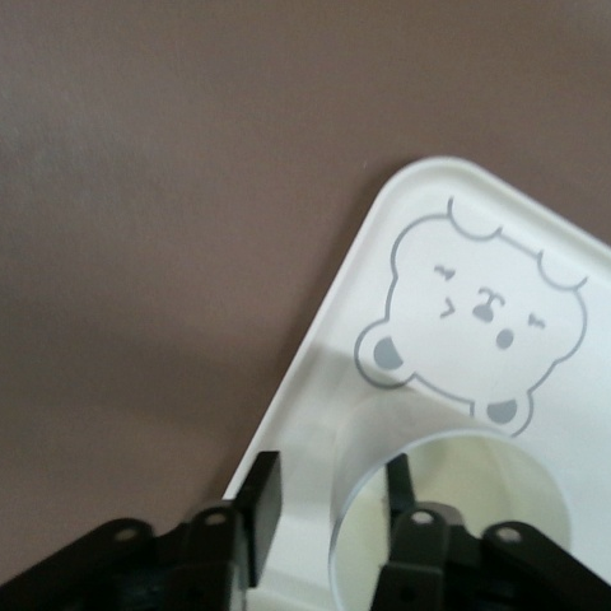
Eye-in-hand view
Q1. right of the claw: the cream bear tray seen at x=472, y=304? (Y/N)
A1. Y

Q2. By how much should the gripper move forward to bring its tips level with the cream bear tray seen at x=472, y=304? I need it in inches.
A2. about 2.6 in

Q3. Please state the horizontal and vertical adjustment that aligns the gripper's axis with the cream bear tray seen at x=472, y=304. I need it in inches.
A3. right: 2.4 in, up: 2.3 in

